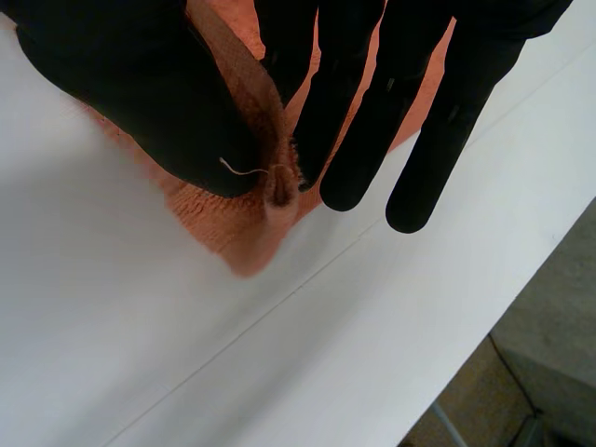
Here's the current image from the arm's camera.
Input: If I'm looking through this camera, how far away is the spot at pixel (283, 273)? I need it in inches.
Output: Close to 8.4 inches.
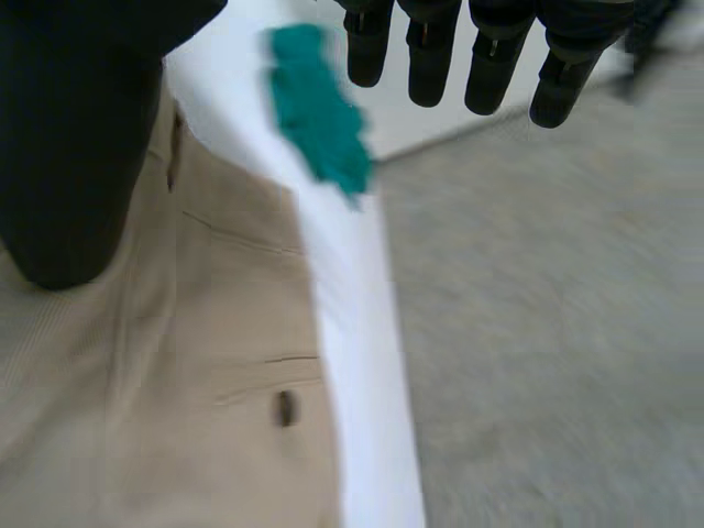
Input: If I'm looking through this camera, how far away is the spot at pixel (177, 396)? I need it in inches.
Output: Close to 9.7 inches.
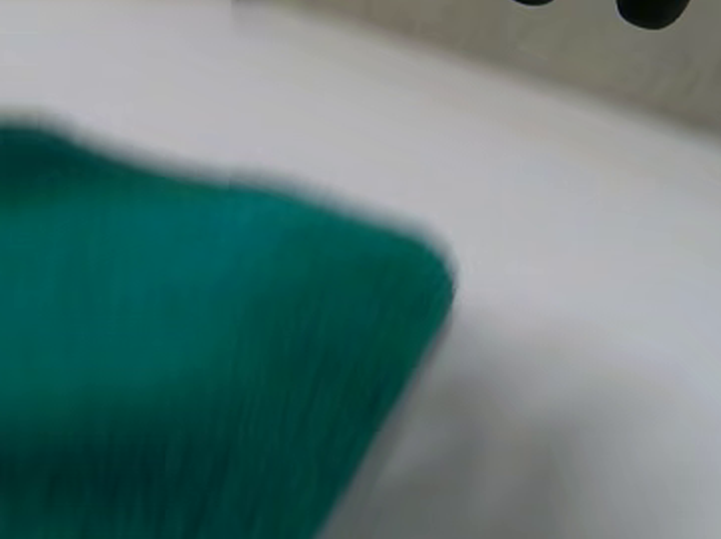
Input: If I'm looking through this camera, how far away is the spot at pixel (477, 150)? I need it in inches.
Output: Close to 19.0 inches.
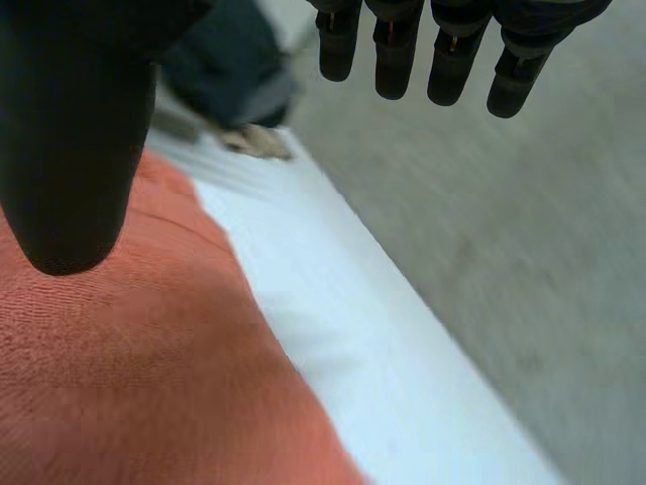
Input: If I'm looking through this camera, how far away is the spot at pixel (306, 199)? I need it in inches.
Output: Close to 23.3 inches.
